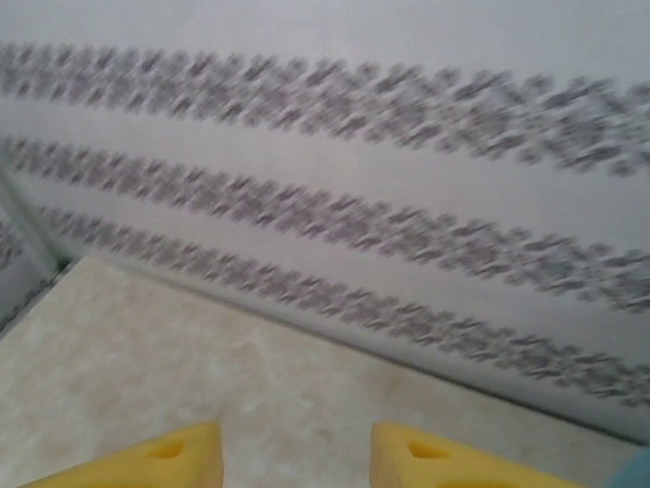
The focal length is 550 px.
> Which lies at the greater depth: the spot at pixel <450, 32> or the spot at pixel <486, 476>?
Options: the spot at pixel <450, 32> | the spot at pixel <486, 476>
the spot at pixel <450, 32>
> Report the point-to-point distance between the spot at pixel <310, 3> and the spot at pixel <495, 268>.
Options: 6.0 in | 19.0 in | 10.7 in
10.7 in
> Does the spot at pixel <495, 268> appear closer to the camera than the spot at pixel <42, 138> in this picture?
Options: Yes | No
Yes
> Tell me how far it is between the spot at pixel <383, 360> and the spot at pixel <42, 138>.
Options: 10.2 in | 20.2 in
20.2 in
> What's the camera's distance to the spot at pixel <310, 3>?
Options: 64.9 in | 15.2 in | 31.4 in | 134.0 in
15.2 in
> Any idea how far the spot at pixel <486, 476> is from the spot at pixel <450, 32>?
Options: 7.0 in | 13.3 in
13.3 in
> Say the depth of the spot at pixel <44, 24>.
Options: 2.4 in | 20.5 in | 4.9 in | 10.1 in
20.5 in
